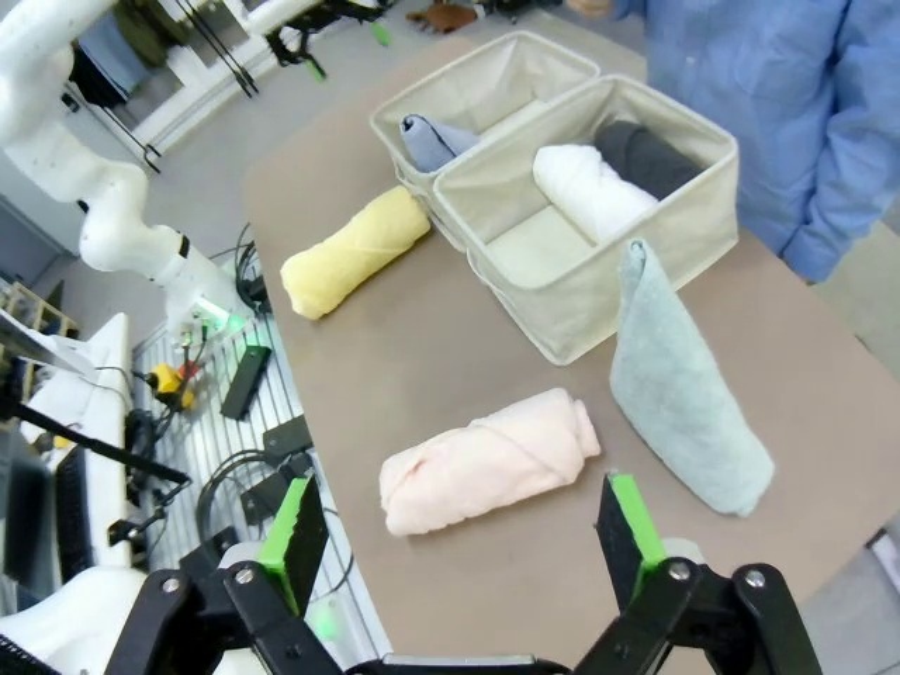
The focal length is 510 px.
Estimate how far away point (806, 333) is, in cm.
45.3
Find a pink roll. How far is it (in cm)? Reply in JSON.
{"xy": [526, 450], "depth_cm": 44.3}
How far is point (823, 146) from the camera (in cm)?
46.2
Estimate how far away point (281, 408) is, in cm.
87.5
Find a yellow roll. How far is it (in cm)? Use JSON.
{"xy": [324, 273], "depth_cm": 67.4}
